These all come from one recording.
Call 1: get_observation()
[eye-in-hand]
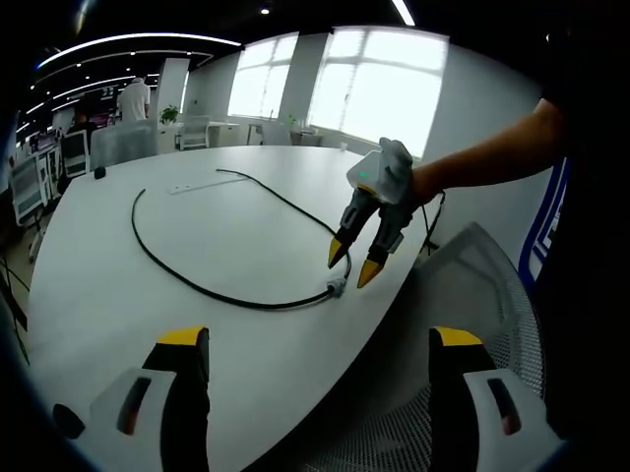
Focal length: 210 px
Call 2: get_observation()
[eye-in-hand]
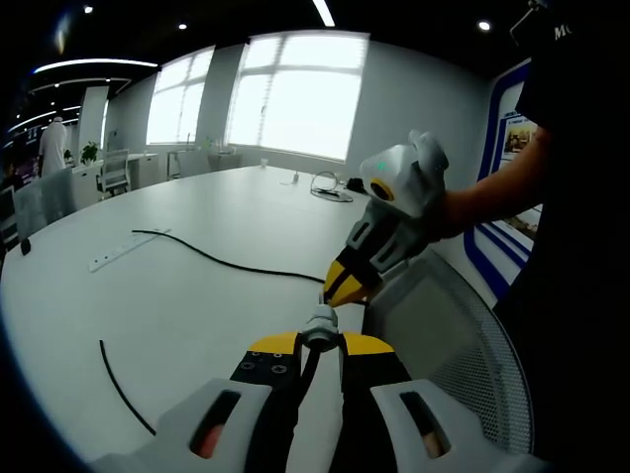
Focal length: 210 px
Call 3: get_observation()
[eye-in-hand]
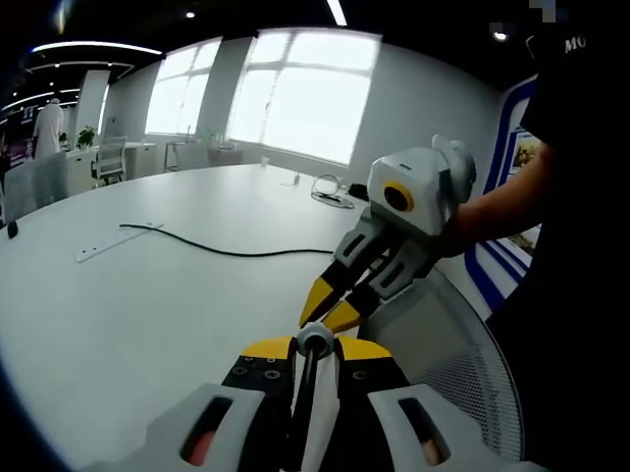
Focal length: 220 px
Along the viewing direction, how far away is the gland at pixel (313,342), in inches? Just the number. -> 4.3
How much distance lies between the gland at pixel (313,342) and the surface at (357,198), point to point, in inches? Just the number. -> 58.6
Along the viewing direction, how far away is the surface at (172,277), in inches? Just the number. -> 13.9
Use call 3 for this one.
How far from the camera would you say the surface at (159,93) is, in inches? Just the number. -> 114.0
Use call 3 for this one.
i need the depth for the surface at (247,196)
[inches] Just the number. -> 37.5
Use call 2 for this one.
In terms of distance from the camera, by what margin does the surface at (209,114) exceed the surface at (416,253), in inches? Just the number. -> 94.8
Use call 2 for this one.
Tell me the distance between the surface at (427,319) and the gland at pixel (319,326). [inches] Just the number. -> 9.5
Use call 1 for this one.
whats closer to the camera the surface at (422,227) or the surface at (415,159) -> surface at (422,227)
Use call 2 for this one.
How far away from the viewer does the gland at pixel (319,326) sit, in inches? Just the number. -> 4.4
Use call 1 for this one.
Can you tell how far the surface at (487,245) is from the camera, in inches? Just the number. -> 10.0
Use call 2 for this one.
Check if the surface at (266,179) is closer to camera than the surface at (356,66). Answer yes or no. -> Yes
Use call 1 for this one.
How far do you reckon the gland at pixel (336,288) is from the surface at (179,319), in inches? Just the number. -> 8.9
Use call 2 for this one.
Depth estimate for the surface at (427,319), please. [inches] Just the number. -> 10.5
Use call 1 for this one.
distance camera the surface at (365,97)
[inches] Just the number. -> 89.3
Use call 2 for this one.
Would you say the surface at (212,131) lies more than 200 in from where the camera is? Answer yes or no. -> No
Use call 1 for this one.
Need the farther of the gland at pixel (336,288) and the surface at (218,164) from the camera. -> surface at (218,164)
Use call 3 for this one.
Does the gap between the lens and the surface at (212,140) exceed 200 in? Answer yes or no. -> No
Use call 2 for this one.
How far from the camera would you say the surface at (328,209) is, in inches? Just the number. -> 38.5
